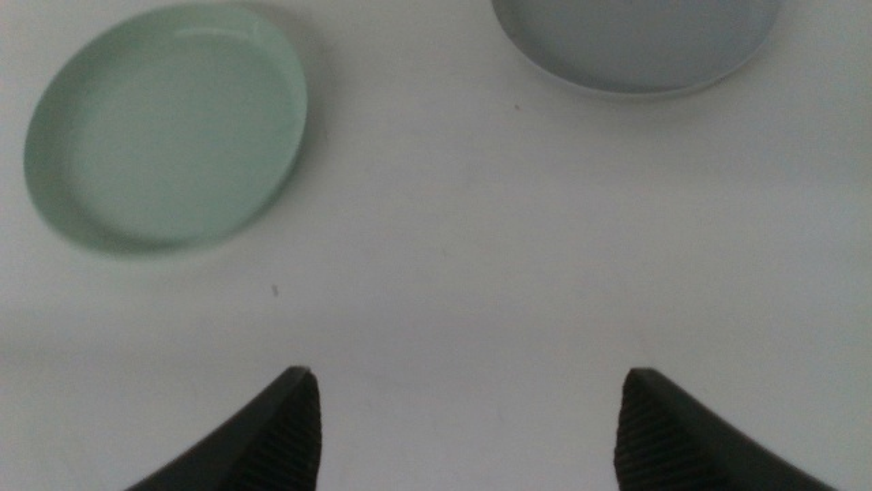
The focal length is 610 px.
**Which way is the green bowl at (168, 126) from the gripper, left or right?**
Pretty sure it's left.

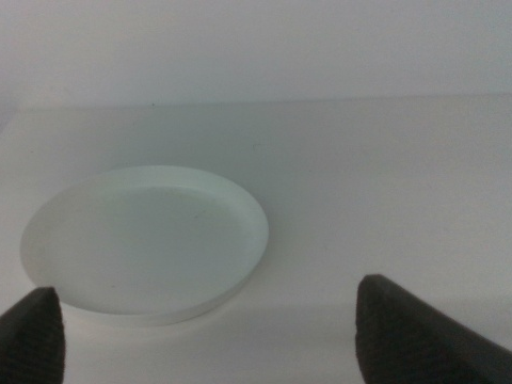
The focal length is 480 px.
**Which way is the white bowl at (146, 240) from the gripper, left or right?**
Pretty sure it's left.

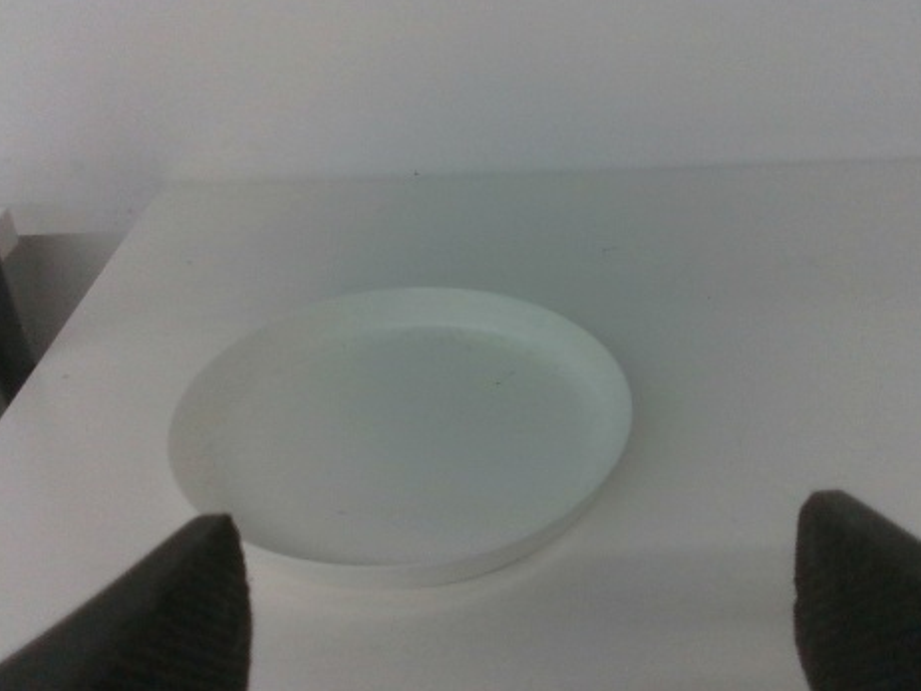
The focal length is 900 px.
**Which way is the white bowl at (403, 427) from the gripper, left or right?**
Pretty sure it's left.

